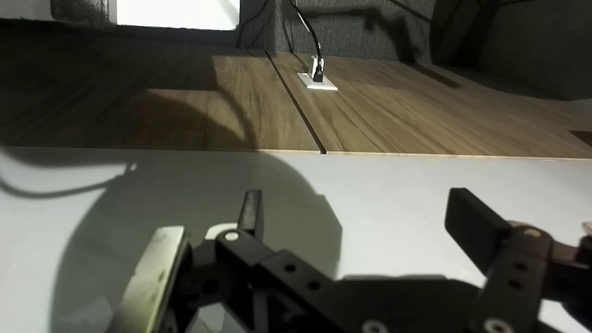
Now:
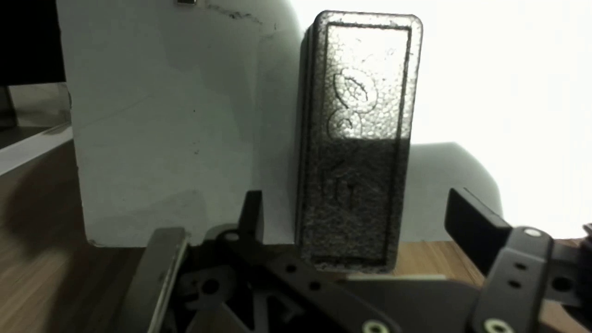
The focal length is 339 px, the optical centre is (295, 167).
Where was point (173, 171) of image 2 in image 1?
out of view
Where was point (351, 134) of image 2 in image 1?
out of view
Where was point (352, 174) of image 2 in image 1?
out of view
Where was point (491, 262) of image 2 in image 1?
on the gripper
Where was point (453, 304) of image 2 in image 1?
on the gripper
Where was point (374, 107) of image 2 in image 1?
out of view
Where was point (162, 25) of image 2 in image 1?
out of view
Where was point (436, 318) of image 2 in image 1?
on the gripper
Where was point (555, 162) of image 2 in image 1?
out of view
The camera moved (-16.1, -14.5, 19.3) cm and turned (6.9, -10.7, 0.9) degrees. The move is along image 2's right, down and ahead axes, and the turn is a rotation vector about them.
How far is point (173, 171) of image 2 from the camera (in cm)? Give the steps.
Same point in image 1: out of view, so can't triangulate
Estimated depth ≈ 19.2 cm
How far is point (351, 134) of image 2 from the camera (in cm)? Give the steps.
Same point in image 1: out of view, so can't triangulate
Estimated depth ≈ 15.5 cm
